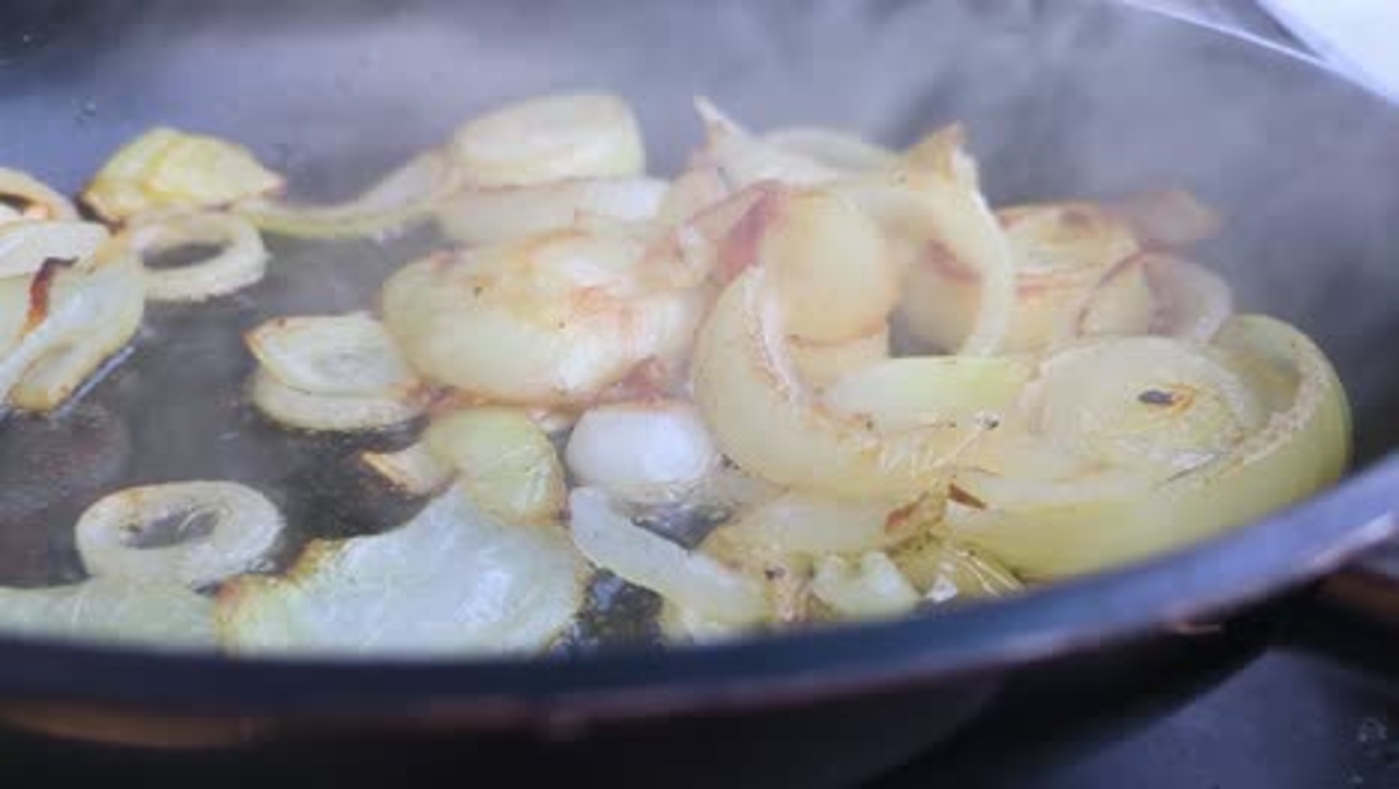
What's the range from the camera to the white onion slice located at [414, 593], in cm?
It's 31.1 centimeters away.

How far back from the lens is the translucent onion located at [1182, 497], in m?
0.300 meters.

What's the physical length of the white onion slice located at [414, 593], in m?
About 0.047 meters, I think.

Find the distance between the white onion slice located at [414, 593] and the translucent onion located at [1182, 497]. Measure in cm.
Best guess: 9.7 centimeters.

